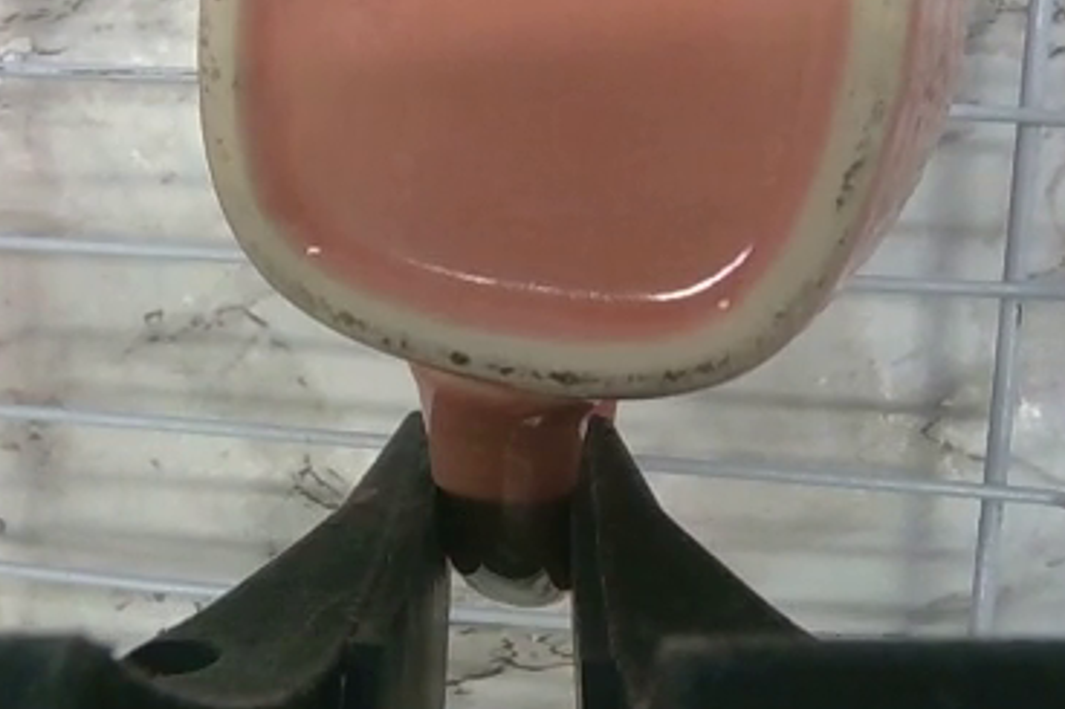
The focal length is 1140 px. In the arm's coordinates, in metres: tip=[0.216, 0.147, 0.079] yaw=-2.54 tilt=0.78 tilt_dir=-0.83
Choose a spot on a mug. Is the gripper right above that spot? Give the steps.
Mug: pixel (574, 1)
Where the gripper would land: (582, 364)
Error right in the image ≈ 0.016 m
Error up in the image ≈ 0.047 m
Image right, in the arm's axes = (cos(yaw), sin(yaw)) = (cos(-2.54), sin(-2.54)) = (-0.824, -0.566)
Image up, in the arm's axes = (-sin(yaw), cos(yaw)) = (0.566, -0.824)
Move = error right × image right + error up × image up = 0.016 × (-0.824, -0.566) + 0.047 × (0.566, -0.824) = (0.013, -0.048) m
Goal = tip + move = (0.216, 0.147) + (0.013, -0.048) = (0.229, 0.099) m
Length of the move = √(0.013² + (-0.048)²) = 0.050 m
Lined up (within 0.02 m)? 0.050 ≥ 0.02, so no
